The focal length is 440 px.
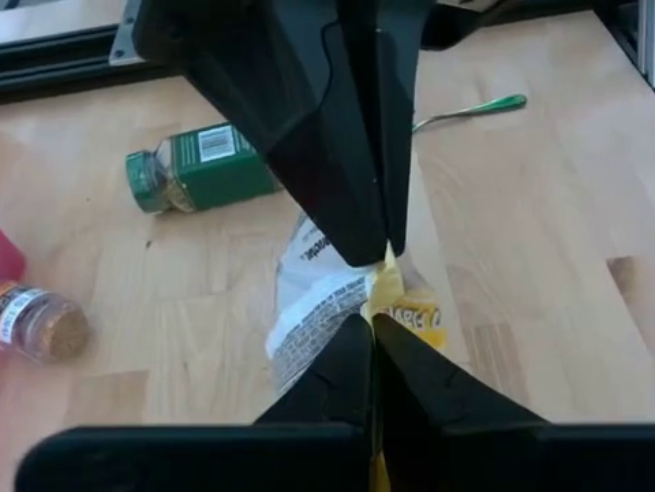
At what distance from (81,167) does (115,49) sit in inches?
4.98

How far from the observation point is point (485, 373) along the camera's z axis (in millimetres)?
238

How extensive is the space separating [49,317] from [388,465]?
239mm

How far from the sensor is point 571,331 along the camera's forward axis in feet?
0.804

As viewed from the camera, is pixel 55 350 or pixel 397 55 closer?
pixel 397 55

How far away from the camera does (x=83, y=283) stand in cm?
30.1

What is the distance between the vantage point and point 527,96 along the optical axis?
1.139ft

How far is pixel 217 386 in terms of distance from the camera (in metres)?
0.252

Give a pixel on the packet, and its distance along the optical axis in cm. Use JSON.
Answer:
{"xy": [326, 295], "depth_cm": 11.0}

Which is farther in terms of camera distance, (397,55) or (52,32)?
(52,32)

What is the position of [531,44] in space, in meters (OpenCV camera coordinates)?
(0.175, -0.172, 0.379)

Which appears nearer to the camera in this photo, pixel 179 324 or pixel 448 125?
pixel 179 324

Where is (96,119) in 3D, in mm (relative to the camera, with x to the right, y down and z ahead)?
(-209, -114, 396)

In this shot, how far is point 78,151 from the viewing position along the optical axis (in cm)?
37.6

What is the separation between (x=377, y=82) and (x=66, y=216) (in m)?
0.320

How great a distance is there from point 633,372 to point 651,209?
0.367 ft

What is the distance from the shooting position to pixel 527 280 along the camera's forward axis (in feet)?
0.867

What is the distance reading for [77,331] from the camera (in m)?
0.271
